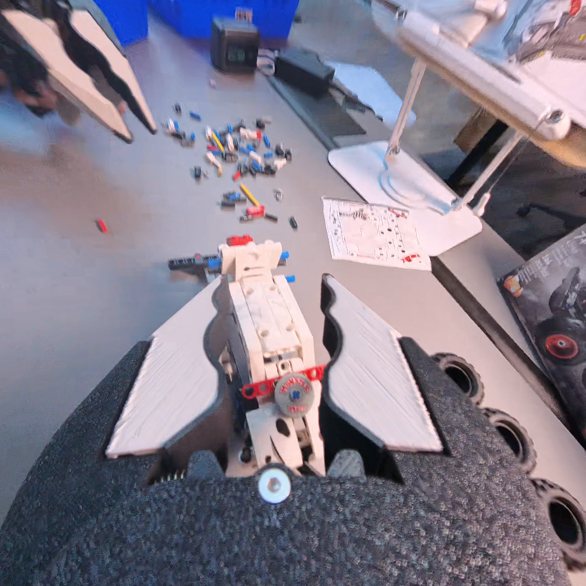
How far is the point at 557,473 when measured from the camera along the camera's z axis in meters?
0.257

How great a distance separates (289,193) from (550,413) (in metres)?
0.378

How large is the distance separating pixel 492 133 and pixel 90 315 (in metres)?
2.176

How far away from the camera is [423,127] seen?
2.378 meters

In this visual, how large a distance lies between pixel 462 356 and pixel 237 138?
16.00 inches

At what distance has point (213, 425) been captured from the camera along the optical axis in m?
0.067

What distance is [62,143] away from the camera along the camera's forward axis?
1.037 feet

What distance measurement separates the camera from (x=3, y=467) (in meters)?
0.157

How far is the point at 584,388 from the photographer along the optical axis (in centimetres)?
28.7

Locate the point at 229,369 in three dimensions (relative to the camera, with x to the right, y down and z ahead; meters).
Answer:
(-0.040, 0.048, 0.170)

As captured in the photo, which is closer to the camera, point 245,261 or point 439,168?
point 245,261

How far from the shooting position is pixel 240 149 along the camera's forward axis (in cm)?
39.5

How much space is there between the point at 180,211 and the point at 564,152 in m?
0.373

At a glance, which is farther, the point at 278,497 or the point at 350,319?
the point at 350,319

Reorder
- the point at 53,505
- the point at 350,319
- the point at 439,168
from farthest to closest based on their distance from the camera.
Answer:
the point at 439,168 > the point at 350,319 > the point at 53,505

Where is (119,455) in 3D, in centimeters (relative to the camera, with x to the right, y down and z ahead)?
(-3.8, 3.5, 5.7)

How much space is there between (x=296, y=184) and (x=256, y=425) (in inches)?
13.08

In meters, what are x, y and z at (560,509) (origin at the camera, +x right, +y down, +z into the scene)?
(0.206, 0.167, 0.221)

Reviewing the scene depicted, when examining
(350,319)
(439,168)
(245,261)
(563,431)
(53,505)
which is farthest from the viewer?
(439,168)

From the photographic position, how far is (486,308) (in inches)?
13.99

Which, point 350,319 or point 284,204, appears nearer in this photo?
point 350,319

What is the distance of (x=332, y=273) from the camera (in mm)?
320

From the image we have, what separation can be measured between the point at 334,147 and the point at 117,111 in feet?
1.071
